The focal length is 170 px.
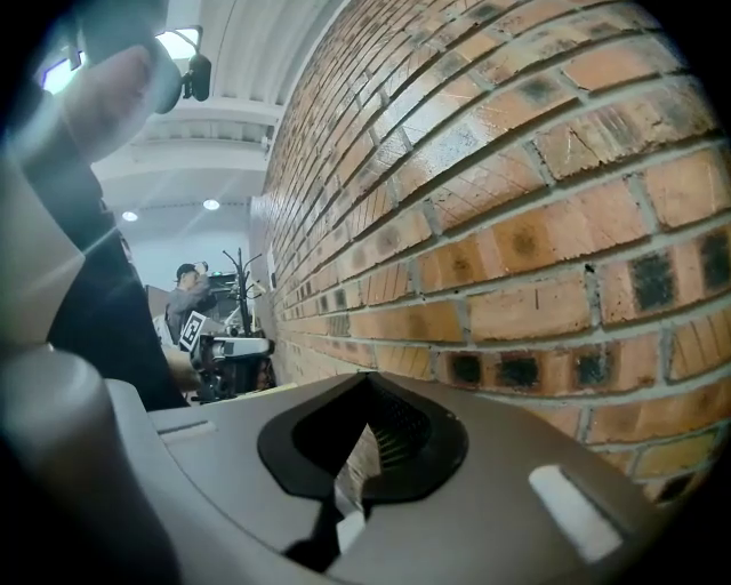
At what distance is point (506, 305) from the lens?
135 millimetres

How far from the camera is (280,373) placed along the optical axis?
1683 mm

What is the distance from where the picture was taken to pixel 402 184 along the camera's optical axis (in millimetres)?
210

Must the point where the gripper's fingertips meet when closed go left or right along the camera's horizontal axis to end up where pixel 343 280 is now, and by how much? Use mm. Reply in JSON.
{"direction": "left", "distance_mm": 43}

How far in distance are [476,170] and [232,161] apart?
200.4cm

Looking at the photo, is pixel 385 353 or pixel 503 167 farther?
pixel 385 353

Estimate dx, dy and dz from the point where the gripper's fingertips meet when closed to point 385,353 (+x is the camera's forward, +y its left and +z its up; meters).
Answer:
(0.174, -0.038, -0.055)

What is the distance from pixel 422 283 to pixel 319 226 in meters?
0.333

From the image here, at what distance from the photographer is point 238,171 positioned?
3.917 ft

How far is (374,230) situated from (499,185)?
18.3 cm

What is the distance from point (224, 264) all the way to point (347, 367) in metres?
6.000

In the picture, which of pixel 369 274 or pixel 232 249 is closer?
pixel 369 274

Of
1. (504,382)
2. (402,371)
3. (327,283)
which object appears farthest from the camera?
(327,283)

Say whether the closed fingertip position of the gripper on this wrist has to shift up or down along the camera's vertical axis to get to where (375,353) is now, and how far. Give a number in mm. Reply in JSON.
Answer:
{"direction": "down", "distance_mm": 64}

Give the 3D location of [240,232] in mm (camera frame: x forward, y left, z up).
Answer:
(4684, 4081, 1852)

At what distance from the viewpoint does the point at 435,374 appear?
20.5 cm

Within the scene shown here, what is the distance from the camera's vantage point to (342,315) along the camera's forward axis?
1.258 ft

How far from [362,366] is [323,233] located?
1.060 feet

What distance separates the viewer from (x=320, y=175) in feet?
1.314

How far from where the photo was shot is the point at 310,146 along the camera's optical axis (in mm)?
447

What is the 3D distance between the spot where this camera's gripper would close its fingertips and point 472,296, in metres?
0.136

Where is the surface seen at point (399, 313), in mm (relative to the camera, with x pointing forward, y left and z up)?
(247, -47, -35)

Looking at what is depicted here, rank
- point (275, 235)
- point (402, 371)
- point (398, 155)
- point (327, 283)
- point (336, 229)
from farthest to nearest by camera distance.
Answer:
point (275, 235)
point (327, 283)
point (336, 229)
point (402, 371)
point (398, 155)

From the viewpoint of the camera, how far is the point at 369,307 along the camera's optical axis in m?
0.300

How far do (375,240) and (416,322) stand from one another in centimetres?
14.1

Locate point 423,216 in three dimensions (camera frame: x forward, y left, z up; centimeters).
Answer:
(19.5, -6.9, 8.9)

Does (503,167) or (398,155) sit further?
(398,155)
